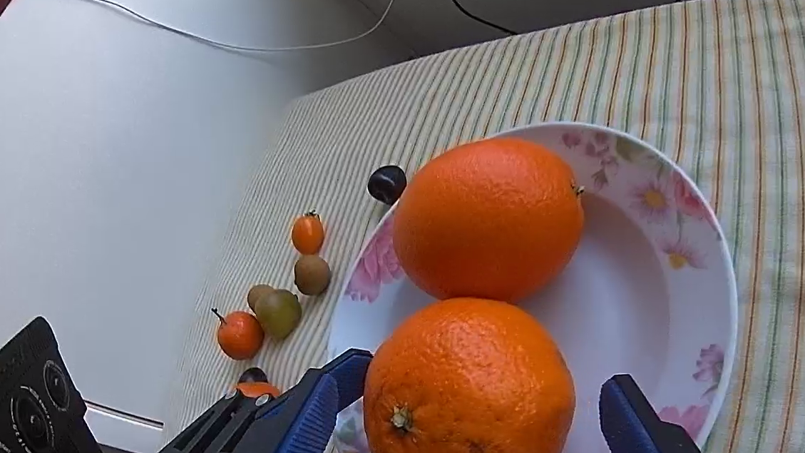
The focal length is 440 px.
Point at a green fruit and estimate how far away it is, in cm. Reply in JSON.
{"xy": [277, 307], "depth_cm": 28.1}
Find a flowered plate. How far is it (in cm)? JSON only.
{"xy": [641, 301], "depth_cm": 14.9}
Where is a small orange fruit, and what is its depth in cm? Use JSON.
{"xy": [470, 379], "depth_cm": 11.8}
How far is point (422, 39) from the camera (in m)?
0.570
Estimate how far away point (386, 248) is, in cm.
21.7
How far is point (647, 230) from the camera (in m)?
0.149
